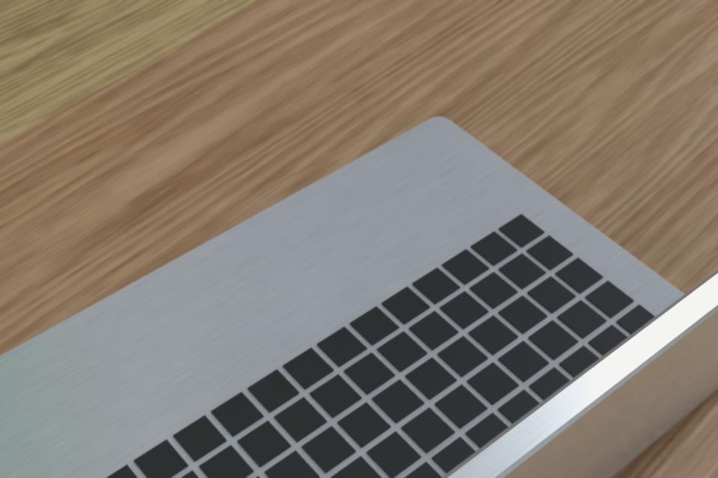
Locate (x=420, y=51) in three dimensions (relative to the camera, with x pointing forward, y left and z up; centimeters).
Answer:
(66.4, -3.7, 11.2)

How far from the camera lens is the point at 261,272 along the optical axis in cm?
52.3

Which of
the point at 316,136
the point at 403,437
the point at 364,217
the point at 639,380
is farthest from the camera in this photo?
the point at 316,136

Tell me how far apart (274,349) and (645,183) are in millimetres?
226

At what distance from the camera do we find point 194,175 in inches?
23.08

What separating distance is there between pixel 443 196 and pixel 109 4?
1.333 m

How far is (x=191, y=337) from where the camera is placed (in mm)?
496

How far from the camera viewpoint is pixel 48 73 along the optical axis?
5.393ft

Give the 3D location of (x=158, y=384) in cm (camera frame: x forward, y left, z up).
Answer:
(47.8, 8.7, -6.3)

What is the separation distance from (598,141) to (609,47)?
88 mm

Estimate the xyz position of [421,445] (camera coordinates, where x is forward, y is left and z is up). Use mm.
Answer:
(458, -26, -85)

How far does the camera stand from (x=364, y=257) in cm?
53.1

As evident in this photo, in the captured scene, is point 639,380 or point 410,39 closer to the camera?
point 639,380

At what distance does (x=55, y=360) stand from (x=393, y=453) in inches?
6.09

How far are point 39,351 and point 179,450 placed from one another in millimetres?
85

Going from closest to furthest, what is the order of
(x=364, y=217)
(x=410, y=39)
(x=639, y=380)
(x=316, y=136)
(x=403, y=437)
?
(x=639, y=380) → (x=403, y=437) → (x=364, y=217) → (x=316, y=136) → (x=410, y=39)

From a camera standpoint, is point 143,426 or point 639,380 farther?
point 143,426

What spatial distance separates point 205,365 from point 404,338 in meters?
0.089

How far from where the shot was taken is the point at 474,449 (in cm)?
45.8

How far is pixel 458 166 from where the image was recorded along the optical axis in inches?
22.71

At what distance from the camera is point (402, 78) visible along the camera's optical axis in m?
0.646

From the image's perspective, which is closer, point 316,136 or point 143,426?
point 143,426

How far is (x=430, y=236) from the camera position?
0.542 metres
